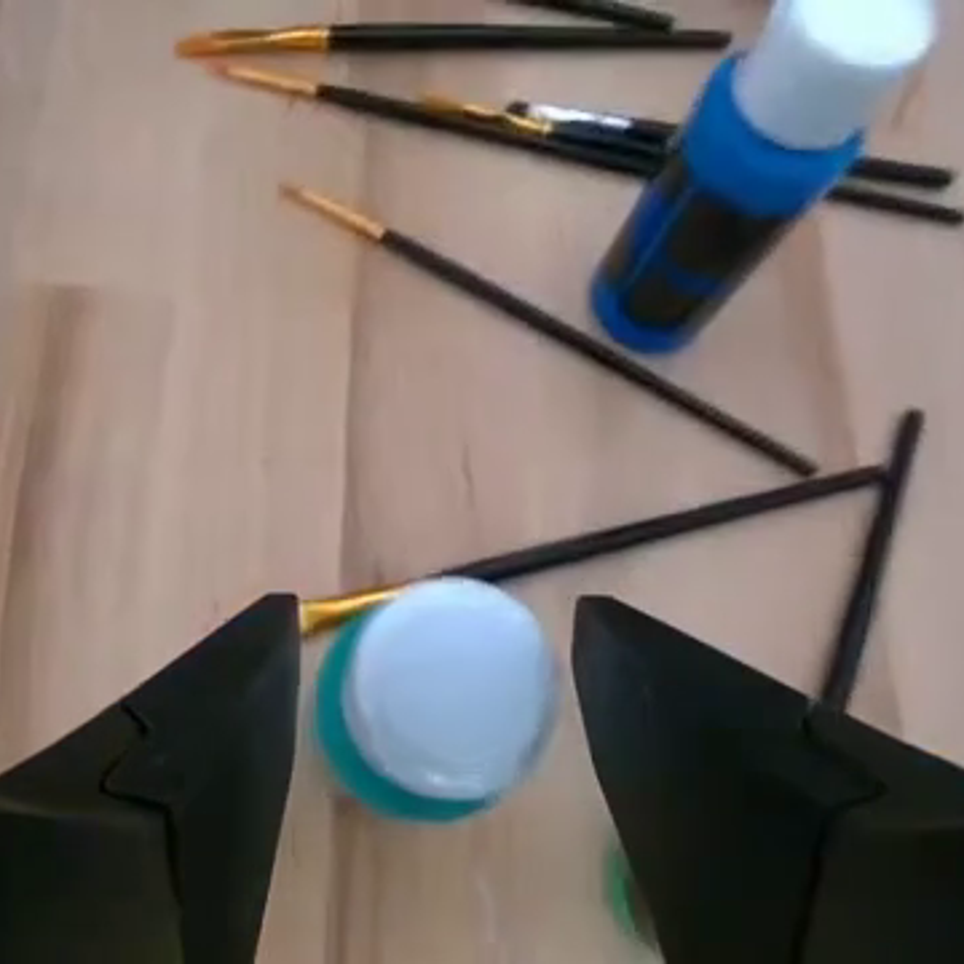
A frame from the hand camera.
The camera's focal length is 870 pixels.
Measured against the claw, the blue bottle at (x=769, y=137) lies right.
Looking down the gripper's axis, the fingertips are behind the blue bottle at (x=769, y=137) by 8 centimeters.
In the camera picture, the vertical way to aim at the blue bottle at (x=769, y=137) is up.
